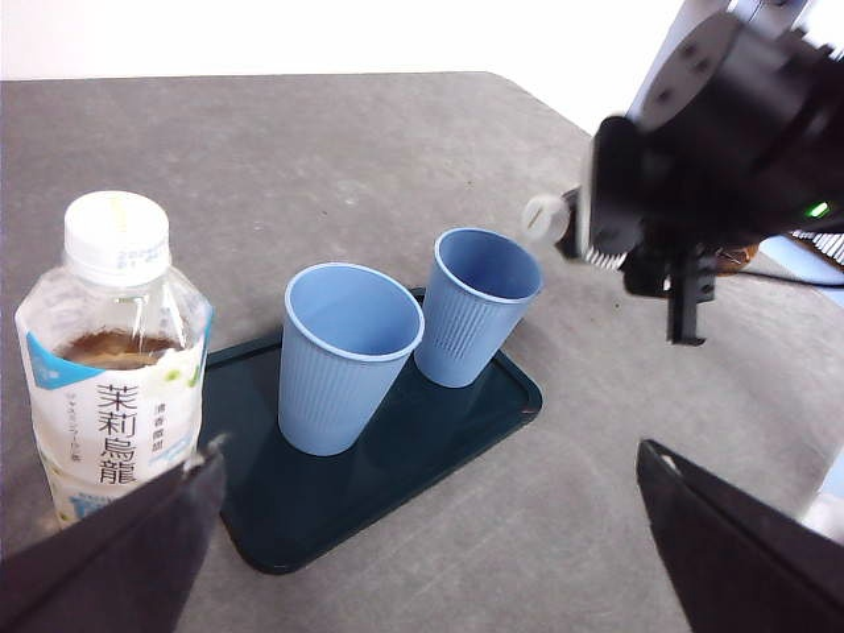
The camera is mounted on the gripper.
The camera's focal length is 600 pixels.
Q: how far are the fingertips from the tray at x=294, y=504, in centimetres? 27.4 centimetres
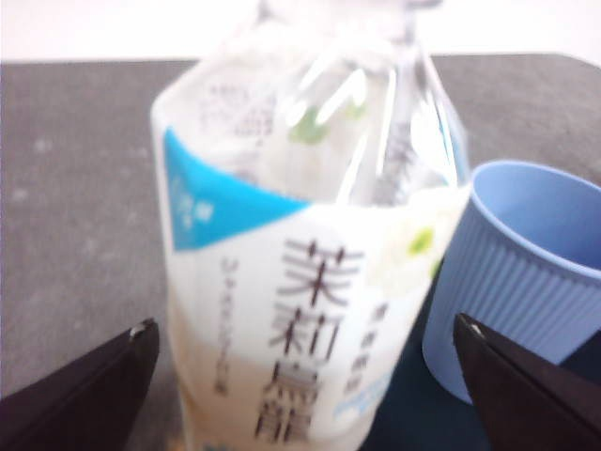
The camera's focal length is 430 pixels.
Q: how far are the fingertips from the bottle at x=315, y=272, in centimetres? 5.7 centimetres
